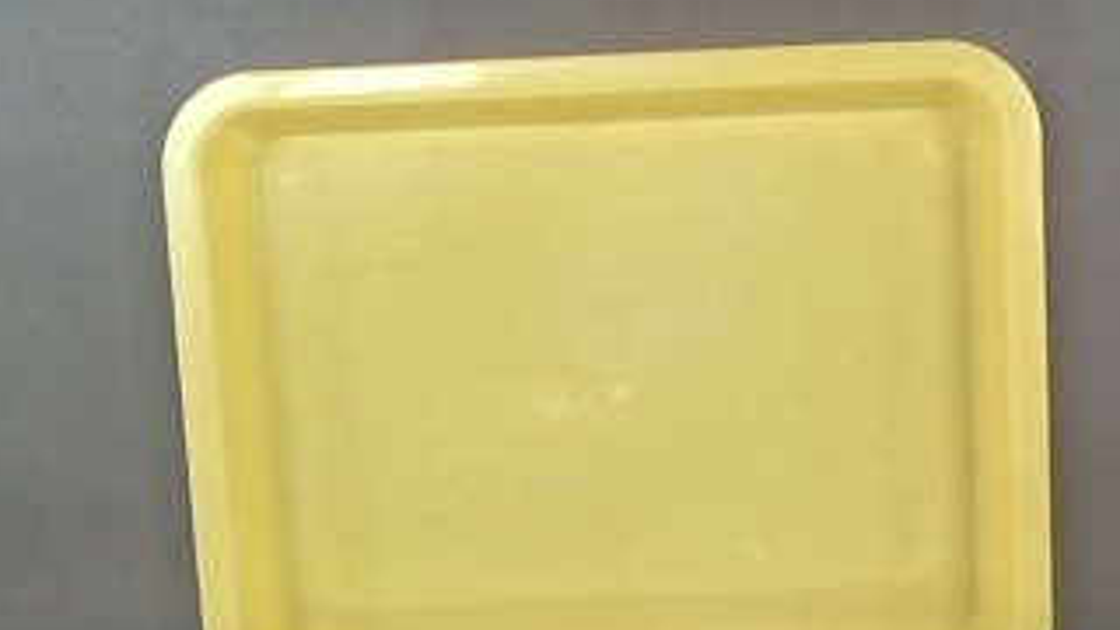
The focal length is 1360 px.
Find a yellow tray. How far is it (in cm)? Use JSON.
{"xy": [610, 379], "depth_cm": 54.6}
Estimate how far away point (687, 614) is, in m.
0.554
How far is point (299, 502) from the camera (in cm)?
54.8
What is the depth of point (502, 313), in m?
0.543
